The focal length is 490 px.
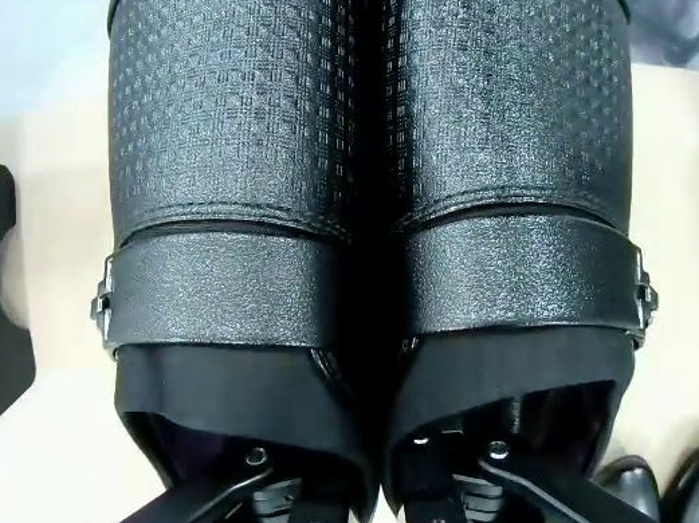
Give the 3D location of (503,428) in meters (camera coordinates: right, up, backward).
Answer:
(0.036, -0.040, -0.107)

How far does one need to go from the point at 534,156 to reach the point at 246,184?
0.061m

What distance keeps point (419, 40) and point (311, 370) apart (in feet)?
0.251

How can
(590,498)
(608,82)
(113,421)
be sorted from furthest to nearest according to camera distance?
(113,421) > (608,82) > (590,498)

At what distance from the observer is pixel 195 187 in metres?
0.098

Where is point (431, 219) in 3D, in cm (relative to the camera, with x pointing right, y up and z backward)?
(1.7, 0.9, -10.1)

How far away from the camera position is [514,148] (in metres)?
0.096

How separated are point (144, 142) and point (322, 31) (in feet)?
0.158

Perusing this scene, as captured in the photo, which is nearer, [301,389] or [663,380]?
[301,389]

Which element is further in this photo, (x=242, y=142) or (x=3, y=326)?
(x=3, y=326)

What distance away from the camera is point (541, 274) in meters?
0.092

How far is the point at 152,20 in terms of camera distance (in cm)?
10.1

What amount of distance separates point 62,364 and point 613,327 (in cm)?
35.1

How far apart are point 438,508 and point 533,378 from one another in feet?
0.104

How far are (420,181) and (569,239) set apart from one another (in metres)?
0.034

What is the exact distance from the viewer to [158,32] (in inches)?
3.94

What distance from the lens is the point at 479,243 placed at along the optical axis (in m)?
0.095

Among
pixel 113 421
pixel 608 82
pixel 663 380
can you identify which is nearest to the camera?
pixel 608 82

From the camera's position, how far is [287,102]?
0.329 feet

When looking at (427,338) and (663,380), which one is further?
(663,380)

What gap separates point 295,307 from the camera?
9.8cm

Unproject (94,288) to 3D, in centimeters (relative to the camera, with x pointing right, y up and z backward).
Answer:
(-17.6, -2.0, -30.4)

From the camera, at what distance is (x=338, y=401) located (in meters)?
0.100
